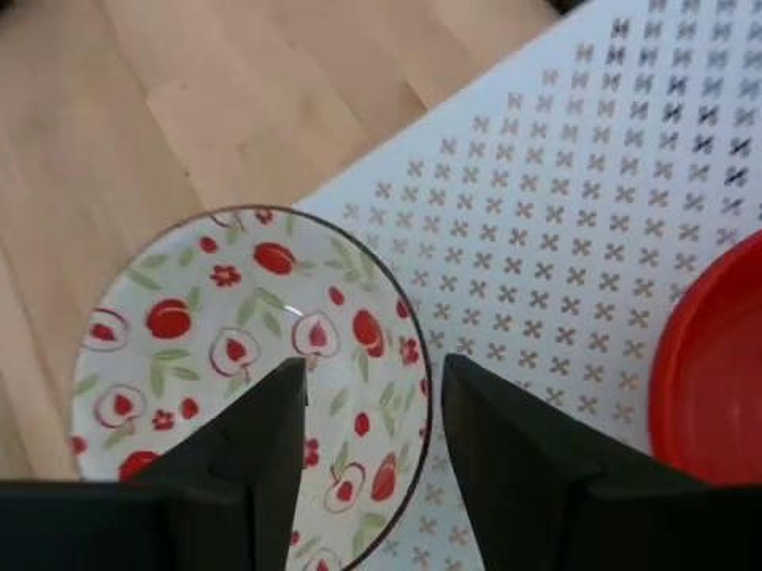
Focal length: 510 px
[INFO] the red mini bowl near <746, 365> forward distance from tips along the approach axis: 1.6 inches
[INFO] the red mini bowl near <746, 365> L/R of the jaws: right
